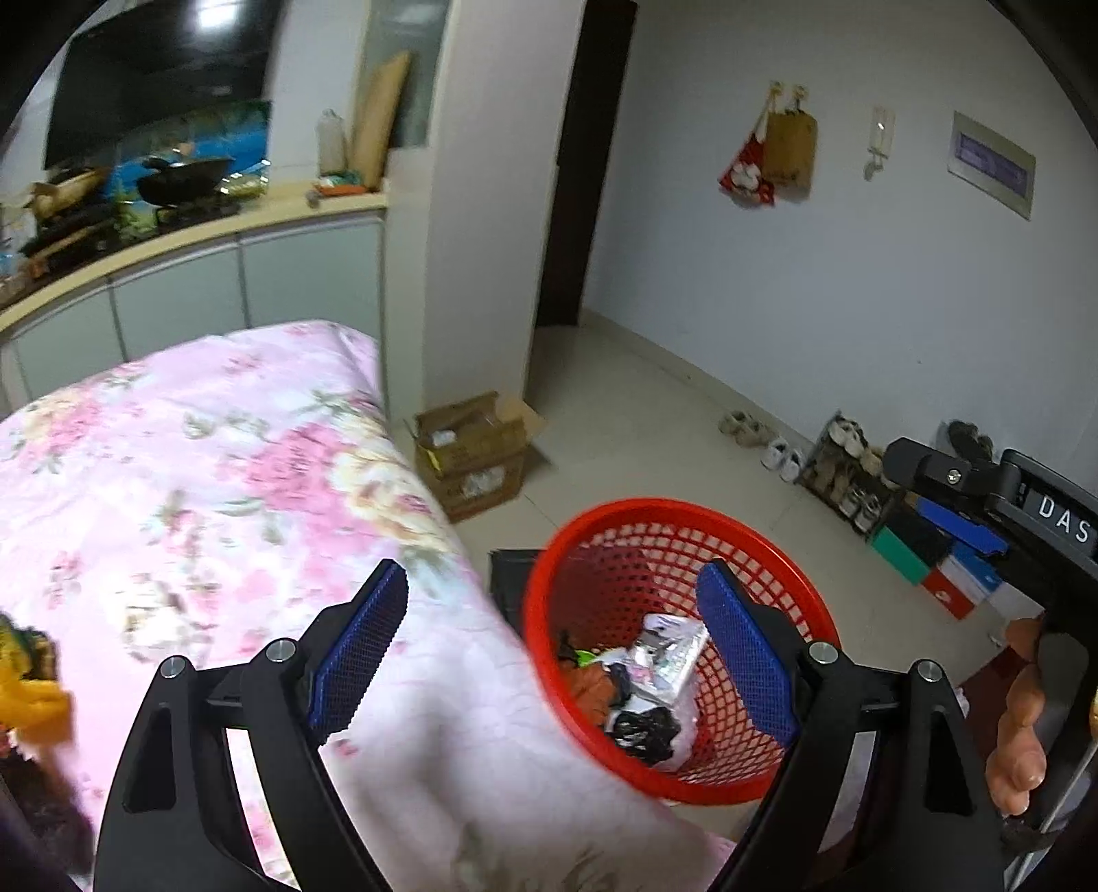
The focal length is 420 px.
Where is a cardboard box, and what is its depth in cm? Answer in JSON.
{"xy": [471, 447], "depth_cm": 99.6}
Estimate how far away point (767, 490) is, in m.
1.415
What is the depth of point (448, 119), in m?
0.618
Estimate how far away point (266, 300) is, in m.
0.818
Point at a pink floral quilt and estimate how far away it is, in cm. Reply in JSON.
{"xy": [204, 493], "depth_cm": 19.4}
